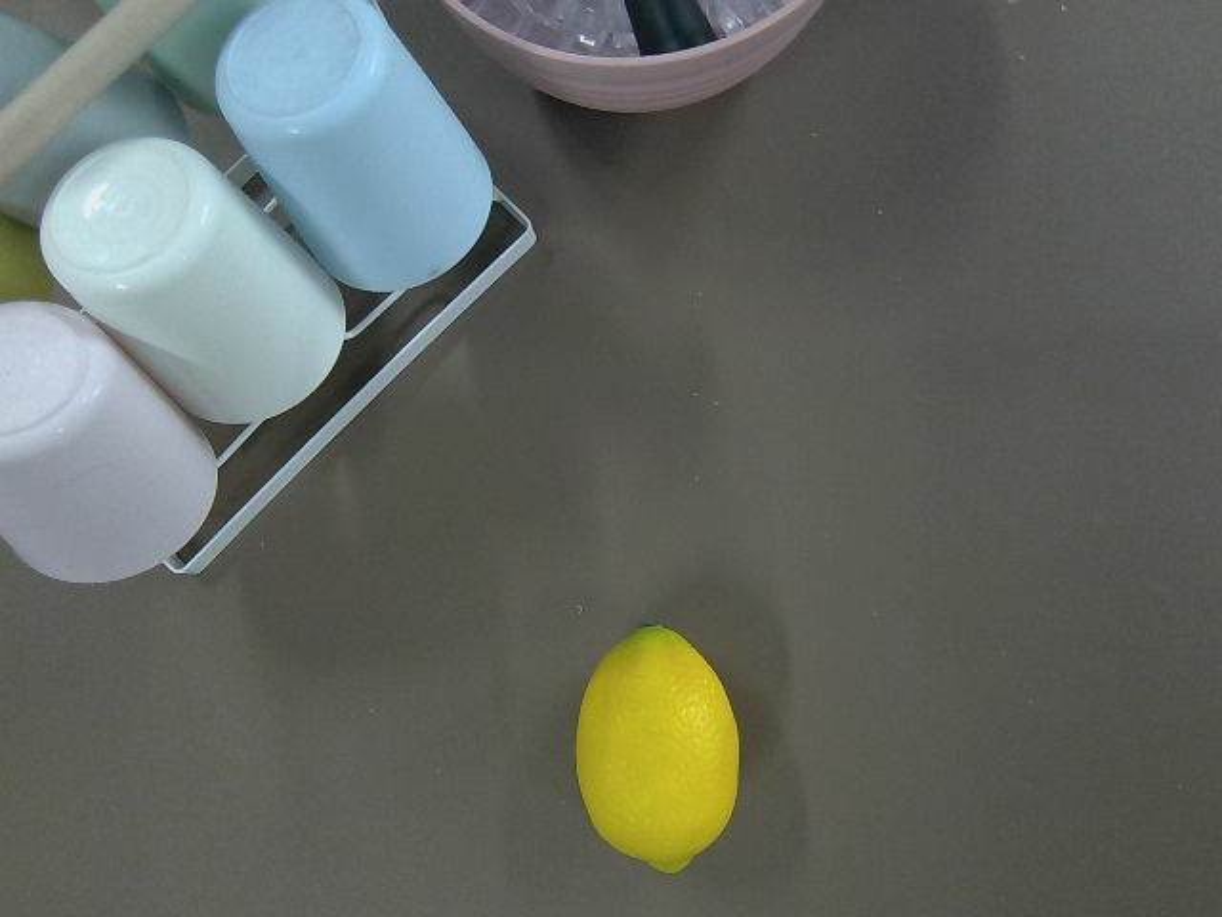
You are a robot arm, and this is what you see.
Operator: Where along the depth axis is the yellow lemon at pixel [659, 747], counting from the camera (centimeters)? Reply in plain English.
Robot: It's roughly 33.1 cm from the lens.
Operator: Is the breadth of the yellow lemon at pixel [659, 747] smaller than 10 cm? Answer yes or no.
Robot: yes
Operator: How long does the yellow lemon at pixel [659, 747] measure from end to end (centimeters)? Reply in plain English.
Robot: 9.3 cm or so.
